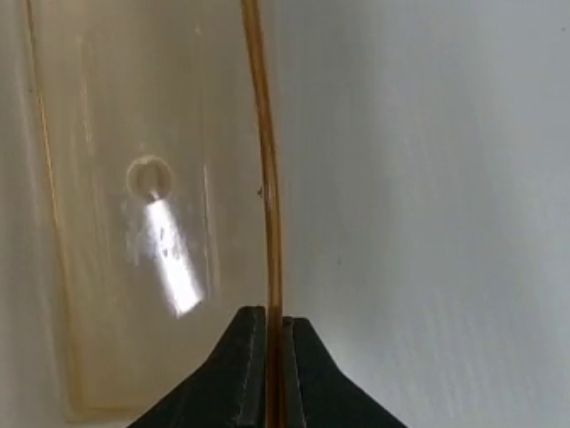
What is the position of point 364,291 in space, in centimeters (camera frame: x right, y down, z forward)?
(2.4, 2.4, 20.3)

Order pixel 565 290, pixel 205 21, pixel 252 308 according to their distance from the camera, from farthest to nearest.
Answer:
pixel 565 290, pixel 205 21, pixel 252 308

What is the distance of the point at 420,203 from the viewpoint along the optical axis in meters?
0.20

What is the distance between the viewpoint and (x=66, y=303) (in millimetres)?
196

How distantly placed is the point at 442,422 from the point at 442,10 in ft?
0.41

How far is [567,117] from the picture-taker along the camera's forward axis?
0.663 feet

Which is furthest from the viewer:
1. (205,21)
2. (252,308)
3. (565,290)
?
(565,290)

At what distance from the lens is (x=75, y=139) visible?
188 mm

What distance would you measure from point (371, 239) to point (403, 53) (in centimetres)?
5.6

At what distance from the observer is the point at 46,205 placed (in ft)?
0.62

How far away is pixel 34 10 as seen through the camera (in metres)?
0.18

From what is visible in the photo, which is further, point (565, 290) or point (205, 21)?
point (565, 290)

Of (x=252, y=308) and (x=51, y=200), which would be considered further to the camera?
(x=51, y=200)

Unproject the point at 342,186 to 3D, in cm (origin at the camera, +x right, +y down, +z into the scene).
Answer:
(1.7, -0.8, 20.0)

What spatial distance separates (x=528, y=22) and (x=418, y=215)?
0.07 meters

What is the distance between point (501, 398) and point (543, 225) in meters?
0.06

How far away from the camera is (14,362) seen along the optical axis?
198 mm

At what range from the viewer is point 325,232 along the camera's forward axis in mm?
201

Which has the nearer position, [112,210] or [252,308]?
[252,308]

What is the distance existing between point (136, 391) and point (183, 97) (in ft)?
0.29

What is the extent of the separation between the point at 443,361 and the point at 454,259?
0.03 metres

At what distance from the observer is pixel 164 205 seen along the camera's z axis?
0.628 feet

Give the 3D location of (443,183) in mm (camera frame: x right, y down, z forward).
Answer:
(48, -9, 202)
